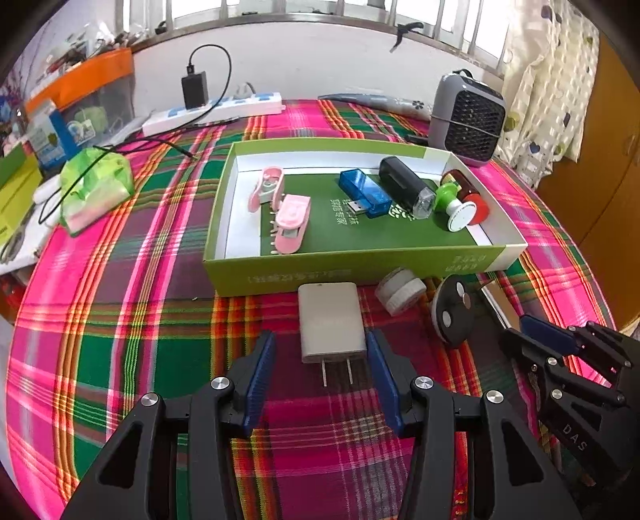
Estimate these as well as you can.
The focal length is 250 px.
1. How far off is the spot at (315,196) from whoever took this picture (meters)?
Roughly 0.205 m.
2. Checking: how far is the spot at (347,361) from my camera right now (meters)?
0.127 m or so.
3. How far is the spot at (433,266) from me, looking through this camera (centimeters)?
I'd estimate 14.9 cm.
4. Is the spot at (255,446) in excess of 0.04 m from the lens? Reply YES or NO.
YES.
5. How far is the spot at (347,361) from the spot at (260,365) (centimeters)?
About 5.4 cm apart.
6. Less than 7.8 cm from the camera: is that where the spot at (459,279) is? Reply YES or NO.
NO.
